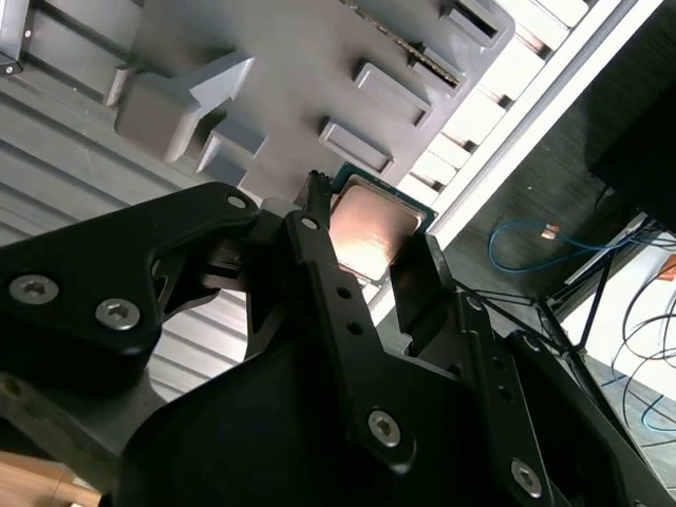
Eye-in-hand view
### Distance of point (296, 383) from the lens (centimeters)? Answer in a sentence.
The camera sees point (296, 383) at a depth of 7.4cm.

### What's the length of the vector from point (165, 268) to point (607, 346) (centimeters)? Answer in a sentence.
Measured point to point, point (165, 268) and point (607, 346) are 165.2cm apart.

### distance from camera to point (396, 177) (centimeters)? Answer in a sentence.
The estimated depth of point (396, 177) from the camera is 33.5cm.

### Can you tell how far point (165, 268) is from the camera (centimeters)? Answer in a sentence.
The range from the camera to point (165, 268) is 9.0cm.

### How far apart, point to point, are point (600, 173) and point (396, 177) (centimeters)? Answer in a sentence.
In the real scene, point (600, 173) and point (396, 177) are separated by 108.4cm, point to point.

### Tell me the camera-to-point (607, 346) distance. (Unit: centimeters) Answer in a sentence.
Point (607, 346) sits 139.9cm from the camera.

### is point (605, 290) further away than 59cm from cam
yes

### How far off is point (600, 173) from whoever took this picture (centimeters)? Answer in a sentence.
Looking through the camera, point (600, 173) is about 115.7cm away.

